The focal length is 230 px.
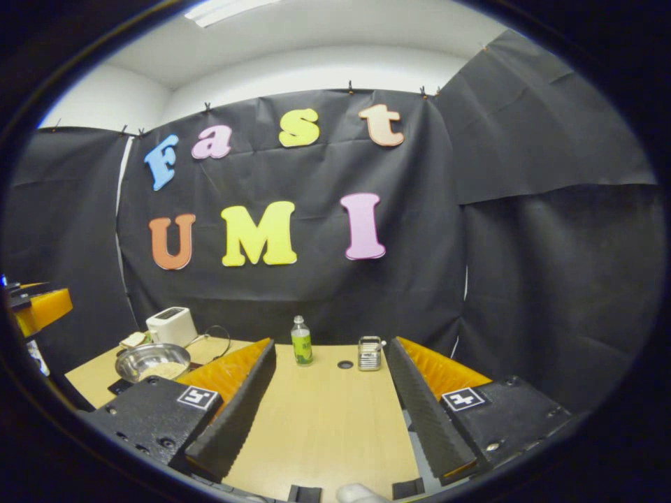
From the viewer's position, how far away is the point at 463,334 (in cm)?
84.1

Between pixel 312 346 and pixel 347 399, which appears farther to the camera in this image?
pixel 312 346

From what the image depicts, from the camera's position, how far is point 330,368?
66.0 centimetres

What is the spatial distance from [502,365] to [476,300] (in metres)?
0.34

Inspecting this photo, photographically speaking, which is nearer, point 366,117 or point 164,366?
point 164,366

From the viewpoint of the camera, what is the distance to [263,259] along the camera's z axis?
97.2 cm

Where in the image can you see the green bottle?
[301, 343]

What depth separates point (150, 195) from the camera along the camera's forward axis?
32.83 inches

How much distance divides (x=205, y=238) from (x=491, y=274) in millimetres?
1241

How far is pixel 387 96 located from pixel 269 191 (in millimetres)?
823

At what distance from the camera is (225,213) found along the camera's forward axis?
96.3cm

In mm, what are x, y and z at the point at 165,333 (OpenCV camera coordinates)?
(-660, 357, 631)

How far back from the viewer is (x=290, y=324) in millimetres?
967

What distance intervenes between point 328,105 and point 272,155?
0.42 m

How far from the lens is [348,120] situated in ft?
2.97

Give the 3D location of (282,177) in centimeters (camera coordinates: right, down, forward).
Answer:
(-23.8, -38.2, 95.6)

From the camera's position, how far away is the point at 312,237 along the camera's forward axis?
3.117 feet

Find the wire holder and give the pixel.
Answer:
(368, 353)
